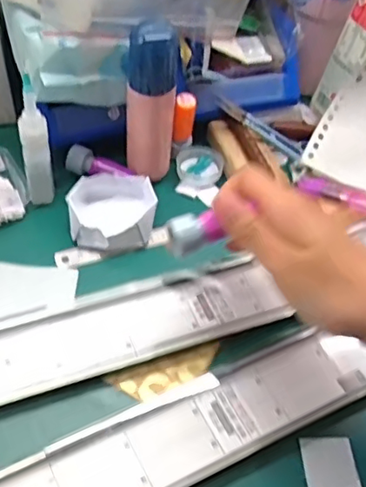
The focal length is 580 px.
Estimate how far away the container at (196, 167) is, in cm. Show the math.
Opposite edges: (175, 165), (223, 165)
Real span ≈ 4.2 cm
Span in the image = 223 - 175 = 48 px
Depth = focal length × real span / span in the image = 580 × 4.2 / 48 = 50.8 cm
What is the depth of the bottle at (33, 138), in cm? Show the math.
Opposite edges: (25, 73), (42, 204)
Real span ≈ 10.3 cm
Span in the image = √((42 - 25)² + (204 - 73)²) = 132 px
Depth = focal length × real span / span in the image = 580 × 10.3 / 132 = 45.3 cm
